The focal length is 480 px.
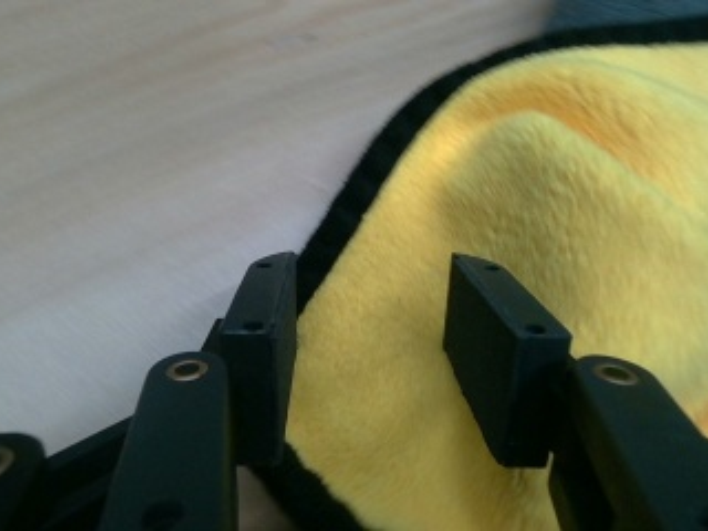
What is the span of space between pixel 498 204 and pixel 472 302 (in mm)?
44

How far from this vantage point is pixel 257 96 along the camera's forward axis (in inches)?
5.90

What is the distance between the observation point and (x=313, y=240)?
0.129 meters

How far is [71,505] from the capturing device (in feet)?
0.188

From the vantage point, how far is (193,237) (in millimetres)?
123

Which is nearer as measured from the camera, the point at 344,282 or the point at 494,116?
the point at 344,282

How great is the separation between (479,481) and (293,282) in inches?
2.02

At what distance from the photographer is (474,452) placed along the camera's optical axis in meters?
0.091

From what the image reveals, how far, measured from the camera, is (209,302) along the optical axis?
0.379 feet

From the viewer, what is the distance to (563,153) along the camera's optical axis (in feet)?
0.408

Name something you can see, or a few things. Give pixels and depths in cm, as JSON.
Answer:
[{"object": "cloth", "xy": [569, 200], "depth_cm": 11.7}]

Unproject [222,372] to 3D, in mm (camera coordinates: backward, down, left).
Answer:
(-67, 15, 19)

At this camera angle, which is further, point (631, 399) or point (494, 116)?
point (494, 116)

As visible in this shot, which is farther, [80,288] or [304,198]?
[304,198]

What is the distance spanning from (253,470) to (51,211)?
0.086 metres

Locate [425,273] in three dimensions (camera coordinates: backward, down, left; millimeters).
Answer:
(-115, 2, -17)

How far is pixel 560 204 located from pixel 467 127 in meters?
0.043

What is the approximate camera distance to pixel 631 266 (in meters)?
0.112
